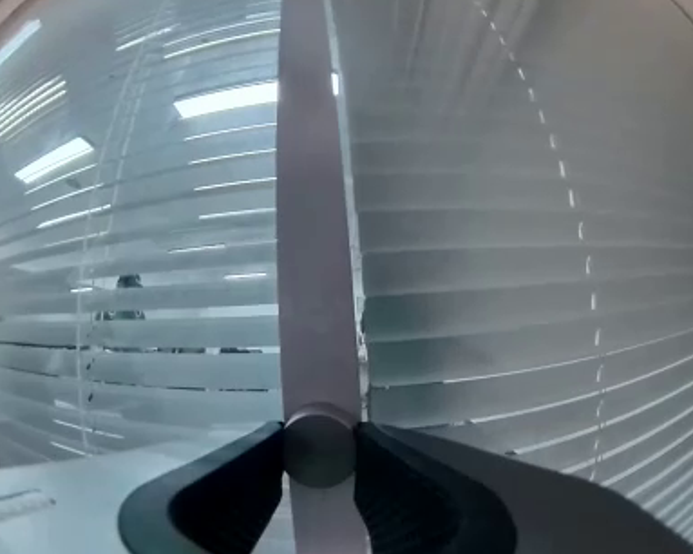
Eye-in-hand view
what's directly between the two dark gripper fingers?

a round grey knob or disc

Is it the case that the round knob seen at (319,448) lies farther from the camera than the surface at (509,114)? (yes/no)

no

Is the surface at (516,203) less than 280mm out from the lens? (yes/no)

yes

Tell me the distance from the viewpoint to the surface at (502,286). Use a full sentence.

The estimated depth of the surface at (502,286) from the camera is 167mm.

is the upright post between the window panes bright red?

no, it's a pale greyish mauve

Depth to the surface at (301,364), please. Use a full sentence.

In camera coordinates, the surface at (301,364) has a depth of 109mm.

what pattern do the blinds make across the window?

horizontal slatted stripes

